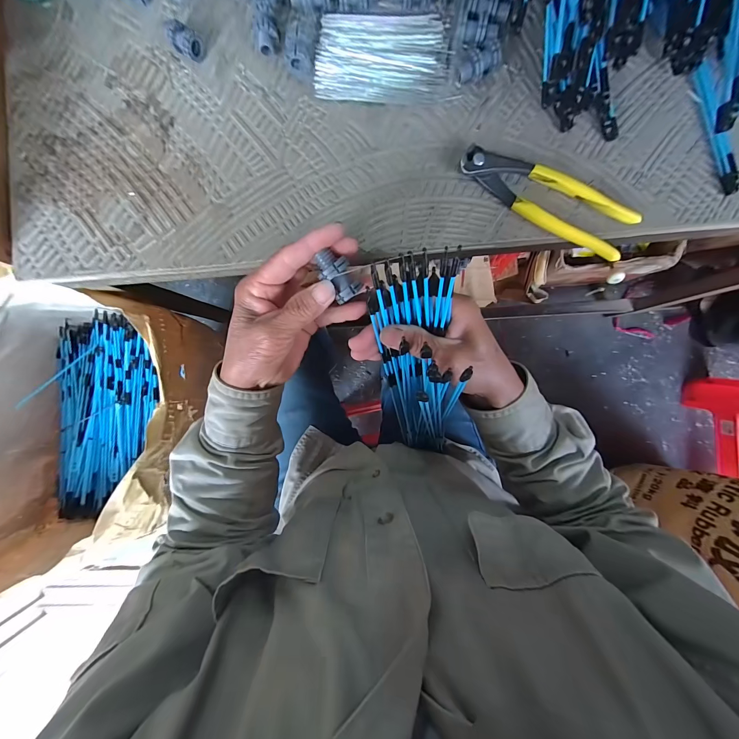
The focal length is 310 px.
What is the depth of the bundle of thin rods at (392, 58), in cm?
30.4
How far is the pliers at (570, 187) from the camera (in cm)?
29.0
